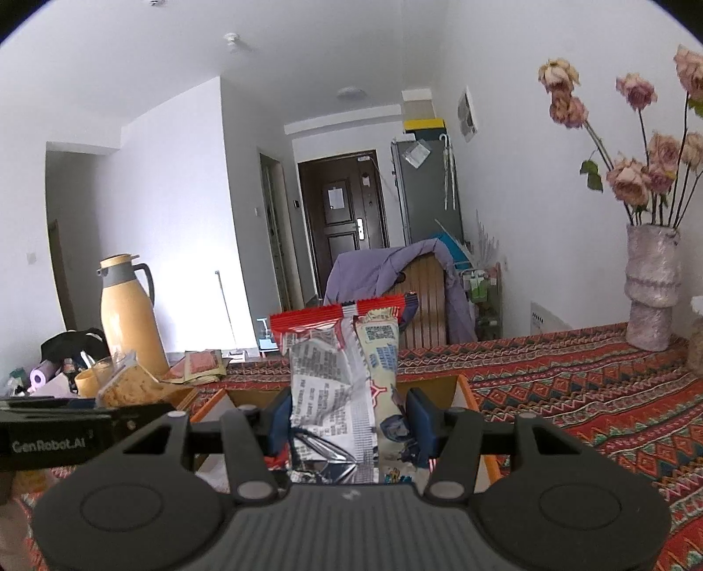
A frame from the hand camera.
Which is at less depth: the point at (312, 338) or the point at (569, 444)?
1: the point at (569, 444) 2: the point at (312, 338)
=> 1
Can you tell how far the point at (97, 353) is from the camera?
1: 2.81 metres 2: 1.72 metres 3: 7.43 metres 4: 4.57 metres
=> 2
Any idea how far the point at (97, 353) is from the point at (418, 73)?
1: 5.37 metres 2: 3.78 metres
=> 2
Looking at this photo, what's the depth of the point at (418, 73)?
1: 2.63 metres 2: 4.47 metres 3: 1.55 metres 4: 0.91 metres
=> 1
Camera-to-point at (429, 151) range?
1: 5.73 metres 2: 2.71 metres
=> 2
